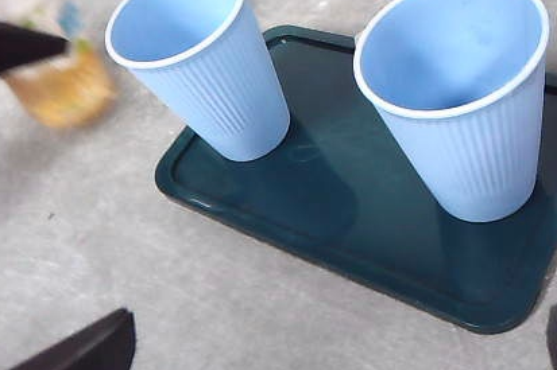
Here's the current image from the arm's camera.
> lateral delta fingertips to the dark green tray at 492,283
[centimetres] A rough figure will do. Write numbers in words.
eight centimetres right
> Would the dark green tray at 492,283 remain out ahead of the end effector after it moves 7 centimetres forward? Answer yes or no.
yes
